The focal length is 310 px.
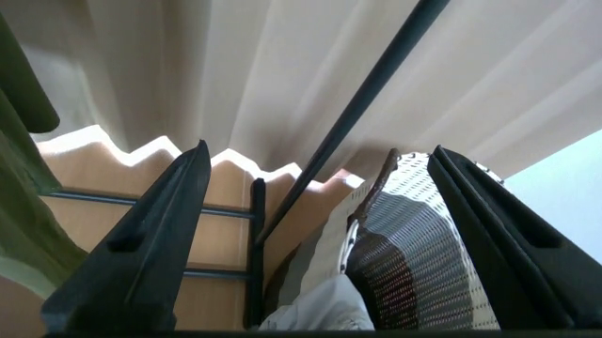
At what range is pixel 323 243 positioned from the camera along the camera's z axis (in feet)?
1.70

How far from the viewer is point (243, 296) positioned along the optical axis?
739 millimetres

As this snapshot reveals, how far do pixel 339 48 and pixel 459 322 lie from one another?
58.9cm

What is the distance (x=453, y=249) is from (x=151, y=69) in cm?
73.9

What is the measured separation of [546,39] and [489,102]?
0.566 feet

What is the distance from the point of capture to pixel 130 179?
28.33 inches

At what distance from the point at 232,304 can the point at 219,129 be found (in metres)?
0.44

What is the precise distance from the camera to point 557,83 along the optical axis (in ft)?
2.13

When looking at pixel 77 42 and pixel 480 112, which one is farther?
pixel 480 112

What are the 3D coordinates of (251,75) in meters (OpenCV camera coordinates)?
(-0.108, -0.208, 0.670)

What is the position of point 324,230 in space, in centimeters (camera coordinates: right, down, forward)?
(4.5, 11.1, 56.3)

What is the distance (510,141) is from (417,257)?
0.42 metres

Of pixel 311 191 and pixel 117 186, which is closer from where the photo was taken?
pixel 117 186

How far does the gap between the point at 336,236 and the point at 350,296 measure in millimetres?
132

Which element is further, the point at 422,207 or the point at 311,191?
the point at 311,191

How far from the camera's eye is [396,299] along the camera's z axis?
2.504 feet

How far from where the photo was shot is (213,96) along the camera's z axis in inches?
28.04

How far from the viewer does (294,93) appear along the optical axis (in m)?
0.73

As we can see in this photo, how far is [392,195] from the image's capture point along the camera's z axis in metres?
0.68

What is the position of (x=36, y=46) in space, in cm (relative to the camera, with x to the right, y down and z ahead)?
(-48.1, -22.5, 54.5)

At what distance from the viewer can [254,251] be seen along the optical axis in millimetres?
785
